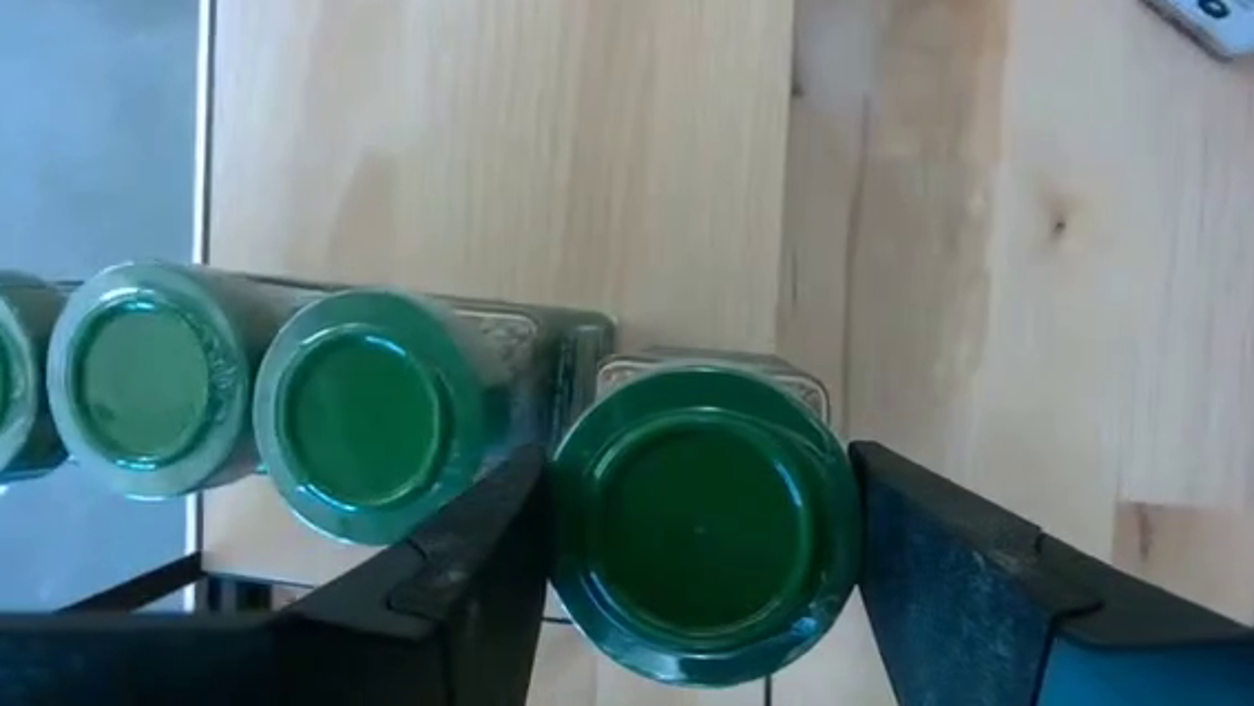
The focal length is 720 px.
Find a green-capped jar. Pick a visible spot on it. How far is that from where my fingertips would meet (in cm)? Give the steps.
Where the fingertips would meet: at (703, 476), depth ≈ 11.0 cm
Green-capped jar: at (169, 326), depth ≈ 12.8 cm
Ahead = object depth - fingertip depth = 12.8 - 11.0 = 1.8 cm
Right of the fingertips ≈ -9.5 cm
Down from the fingertips ≈ -2.4 cm
Total distance = sqrt(ahead^2 + right^2 + down^2) = sqrt(1.8^2 + (-9.5)^2 + (-2.4)^2) = 10.0 cm
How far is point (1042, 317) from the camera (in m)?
0.239
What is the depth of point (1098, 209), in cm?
23.5
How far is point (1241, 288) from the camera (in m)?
0.228
